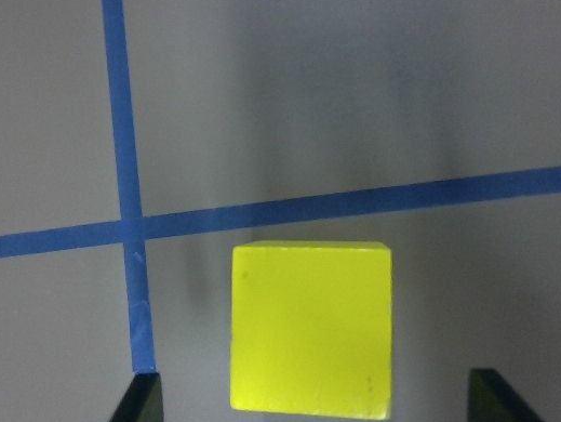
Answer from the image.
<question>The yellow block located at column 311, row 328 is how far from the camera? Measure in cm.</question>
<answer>roughly 16.8 centimeters</answer>
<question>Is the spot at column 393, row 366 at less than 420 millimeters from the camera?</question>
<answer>yes</answer>
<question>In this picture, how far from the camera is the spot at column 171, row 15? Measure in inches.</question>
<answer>roughly 9.1 inches</answer>
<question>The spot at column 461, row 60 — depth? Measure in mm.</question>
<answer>roughly 212 millimeters</answer>
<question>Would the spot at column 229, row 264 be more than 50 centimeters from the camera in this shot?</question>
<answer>no</answer>
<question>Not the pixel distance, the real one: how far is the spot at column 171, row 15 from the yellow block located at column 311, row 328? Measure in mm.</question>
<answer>roughly 155 millimeters</answer>
